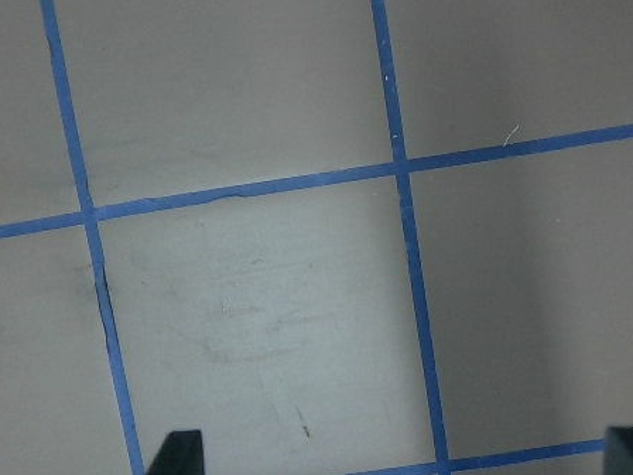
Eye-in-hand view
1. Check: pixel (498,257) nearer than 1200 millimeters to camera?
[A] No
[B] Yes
[B]
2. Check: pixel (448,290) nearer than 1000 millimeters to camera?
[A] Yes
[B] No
[A]
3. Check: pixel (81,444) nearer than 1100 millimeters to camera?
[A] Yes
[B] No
[A]
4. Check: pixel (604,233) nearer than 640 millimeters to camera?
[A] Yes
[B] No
[A]
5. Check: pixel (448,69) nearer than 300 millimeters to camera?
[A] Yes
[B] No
[B]
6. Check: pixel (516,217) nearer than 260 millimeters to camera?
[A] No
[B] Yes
[A]
